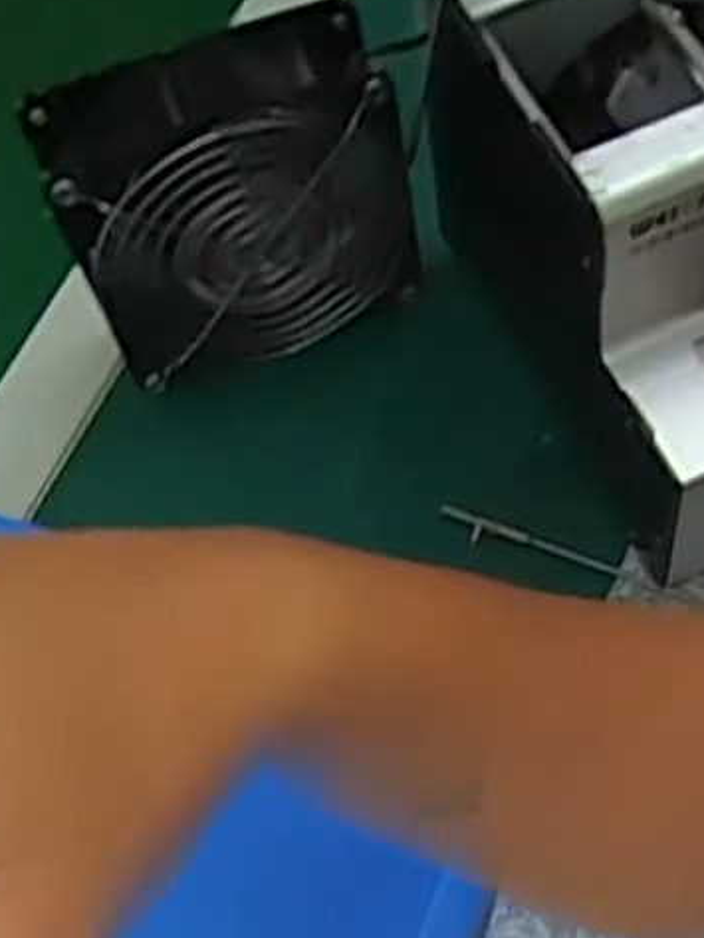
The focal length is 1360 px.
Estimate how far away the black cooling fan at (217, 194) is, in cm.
49.5
